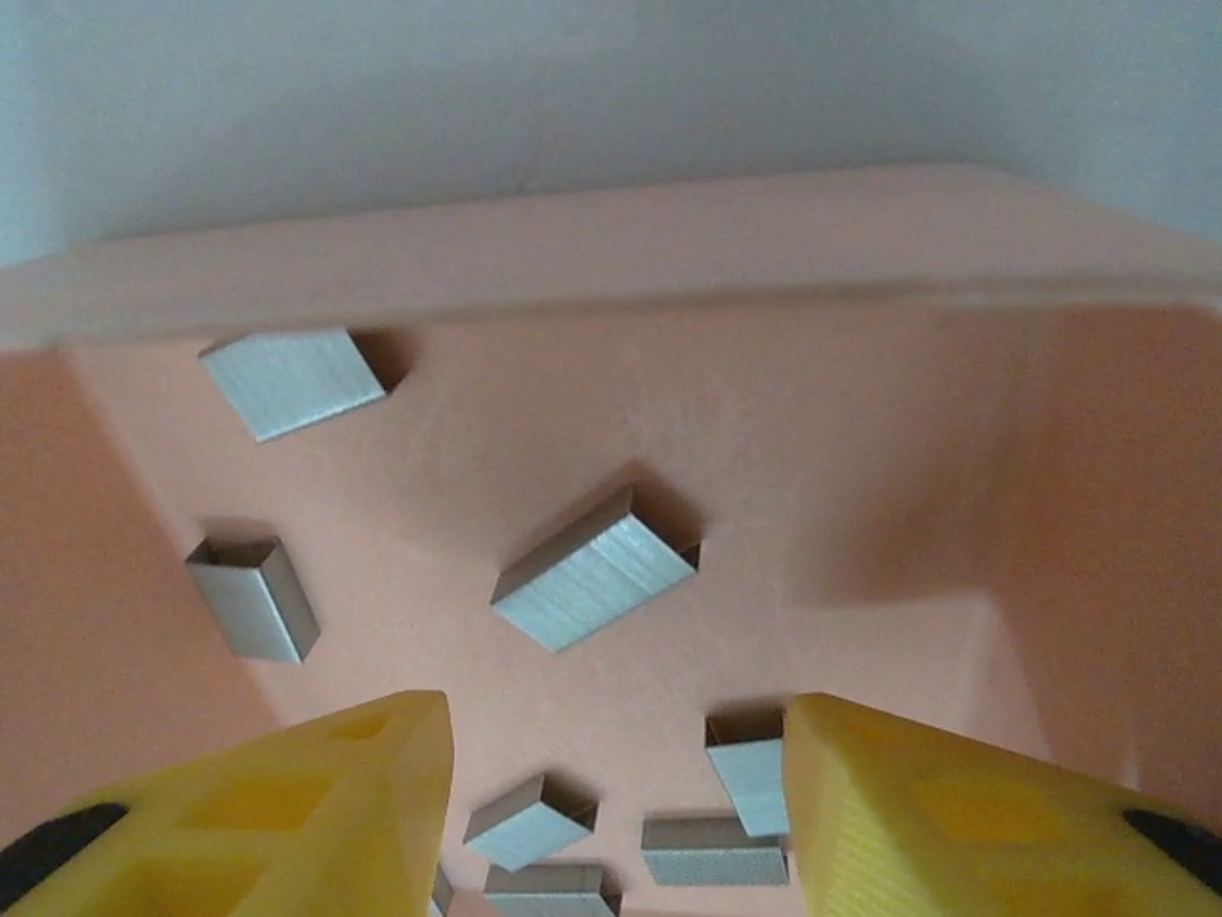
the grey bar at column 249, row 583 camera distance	11 cm.
